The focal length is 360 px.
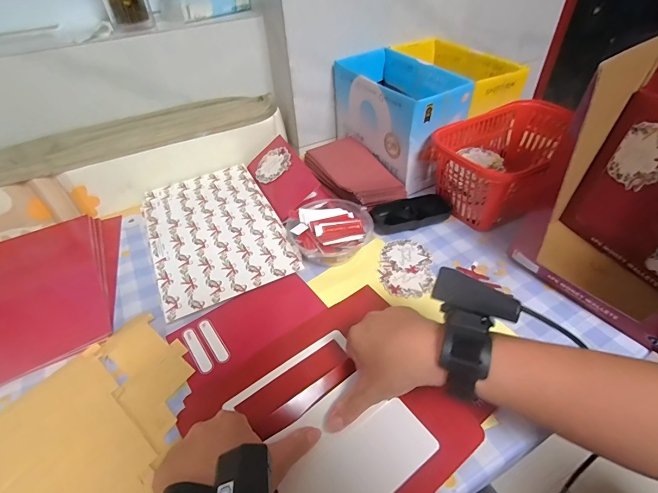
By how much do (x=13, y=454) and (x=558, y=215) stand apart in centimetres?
69.9

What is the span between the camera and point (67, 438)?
0.337 metres

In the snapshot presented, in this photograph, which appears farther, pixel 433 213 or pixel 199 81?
pixel 199 81

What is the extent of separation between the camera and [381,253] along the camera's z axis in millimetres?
501

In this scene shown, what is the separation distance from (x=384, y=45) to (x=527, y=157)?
0.328 m

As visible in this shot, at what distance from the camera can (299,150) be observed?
72.3 centimetres

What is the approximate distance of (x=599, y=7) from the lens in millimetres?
1149

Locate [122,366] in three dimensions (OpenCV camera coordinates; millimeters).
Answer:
(-226, 132, 392)

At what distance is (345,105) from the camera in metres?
0.646

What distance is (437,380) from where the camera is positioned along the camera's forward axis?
28.1cm

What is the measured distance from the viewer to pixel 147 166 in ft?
1.913

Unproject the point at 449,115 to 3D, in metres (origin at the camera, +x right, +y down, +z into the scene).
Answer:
(0.175, -0.191, 0.522)

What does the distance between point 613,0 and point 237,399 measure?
1.553 m

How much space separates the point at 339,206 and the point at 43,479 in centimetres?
43.8

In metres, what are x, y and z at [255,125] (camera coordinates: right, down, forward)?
(-0.132, -0.215, 0.638)

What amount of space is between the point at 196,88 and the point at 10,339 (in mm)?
524

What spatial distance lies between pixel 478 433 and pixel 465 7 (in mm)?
791

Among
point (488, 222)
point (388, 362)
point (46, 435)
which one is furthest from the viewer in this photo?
point (488, 222)

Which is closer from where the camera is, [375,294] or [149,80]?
[375,294]

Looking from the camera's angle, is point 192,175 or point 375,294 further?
point 192,175

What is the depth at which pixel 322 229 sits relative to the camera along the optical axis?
0.483 meters

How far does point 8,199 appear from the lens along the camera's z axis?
20.71 inches

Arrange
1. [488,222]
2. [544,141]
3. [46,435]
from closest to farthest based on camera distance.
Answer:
[46,435]
[488,222]
[544,141]
